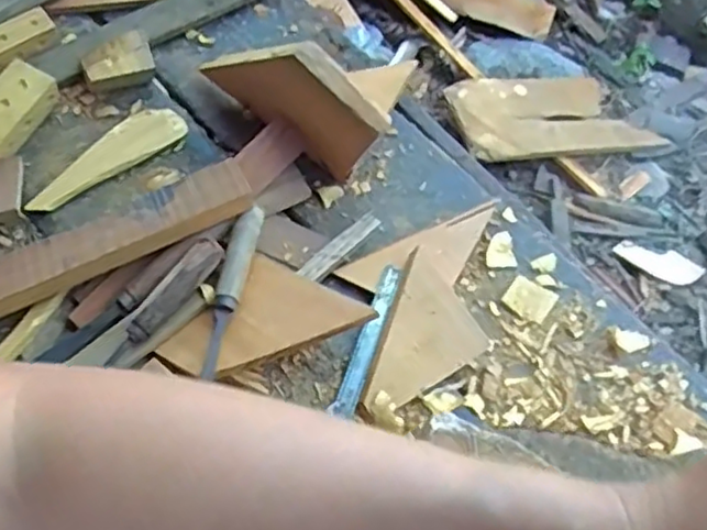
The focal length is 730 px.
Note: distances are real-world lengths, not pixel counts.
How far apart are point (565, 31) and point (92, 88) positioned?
47.56 inches

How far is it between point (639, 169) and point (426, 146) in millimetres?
891

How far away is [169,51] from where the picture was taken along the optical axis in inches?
34.74

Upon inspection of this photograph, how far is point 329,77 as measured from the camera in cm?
72.2

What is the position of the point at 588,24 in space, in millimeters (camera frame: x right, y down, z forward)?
(537, -550, 1699)

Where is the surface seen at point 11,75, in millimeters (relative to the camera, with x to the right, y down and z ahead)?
(-372, -207, 769)

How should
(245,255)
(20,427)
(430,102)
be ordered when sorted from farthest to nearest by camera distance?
(430,102), (245,255), (20,427)

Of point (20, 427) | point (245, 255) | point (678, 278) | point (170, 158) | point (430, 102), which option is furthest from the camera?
point (430, 102)

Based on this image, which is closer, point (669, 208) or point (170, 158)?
point (170, 158)

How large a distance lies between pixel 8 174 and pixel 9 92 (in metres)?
0.088

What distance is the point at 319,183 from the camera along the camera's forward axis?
832 millimetres

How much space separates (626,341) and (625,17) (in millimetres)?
1165

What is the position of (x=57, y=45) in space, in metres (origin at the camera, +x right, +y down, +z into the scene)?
(-0.355, -0.263, 0.851)

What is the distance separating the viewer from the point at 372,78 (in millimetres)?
859

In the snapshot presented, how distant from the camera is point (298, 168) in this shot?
80.2 centimetres

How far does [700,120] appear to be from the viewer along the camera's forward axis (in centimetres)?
163.4

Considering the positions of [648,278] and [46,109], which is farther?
[648,278]

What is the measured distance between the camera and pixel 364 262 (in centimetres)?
78.6

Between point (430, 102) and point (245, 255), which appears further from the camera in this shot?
point (430, 102)

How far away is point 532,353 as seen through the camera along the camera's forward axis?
772mm

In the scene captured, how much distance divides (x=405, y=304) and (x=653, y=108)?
1133 millimetres

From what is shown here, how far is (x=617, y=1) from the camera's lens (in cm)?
173.9

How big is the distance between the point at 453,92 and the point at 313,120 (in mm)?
767
